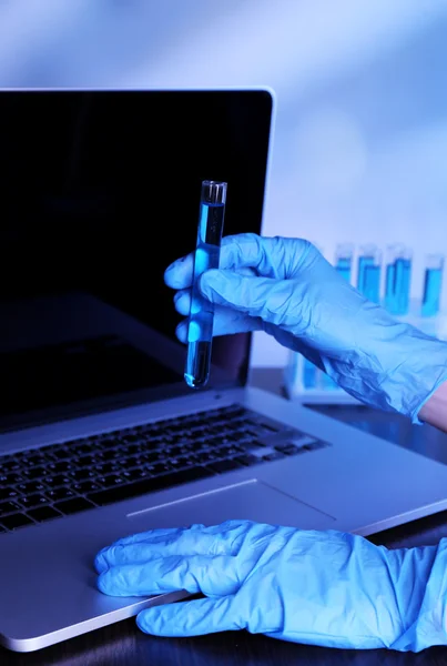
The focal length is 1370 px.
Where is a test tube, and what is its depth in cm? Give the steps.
Pixel: (200, 266)
Edge pixels: (195, 386), (213, 182)
Apparent span = sqrt((213 - 195)^2 + (386 - 182)^2) = 205 px
Physical span ≈ 12.7 cm
Distance = focal length * physical span / apparent span = 1370 * 12.7 / 205 = 84.9 cm
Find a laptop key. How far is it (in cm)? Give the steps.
Pixel: (149, 485)
Edge pixels: (88, 498), (211, 471)
Apparent span = sqrt((211 - 88)^2 + (498 - 471)^2) = 126 px
Physical span ≈ 8.6 cm
Distance = focal length * physical span / apparent span = 1370 * 8.6 / 126 = 93.5 cm
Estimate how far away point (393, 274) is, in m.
1.194
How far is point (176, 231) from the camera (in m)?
1.049
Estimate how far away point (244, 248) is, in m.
0.911
